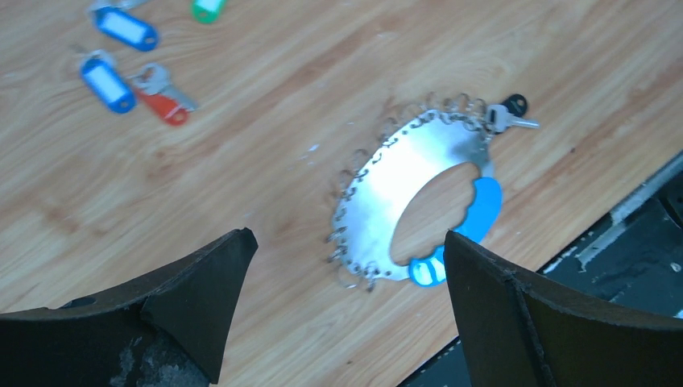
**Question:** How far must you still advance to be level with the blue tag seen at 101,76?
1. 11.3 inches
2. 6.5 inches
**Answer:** 2

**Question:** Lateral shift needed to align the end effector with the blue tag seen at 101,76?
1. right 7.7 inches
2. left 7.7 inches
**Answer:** 2

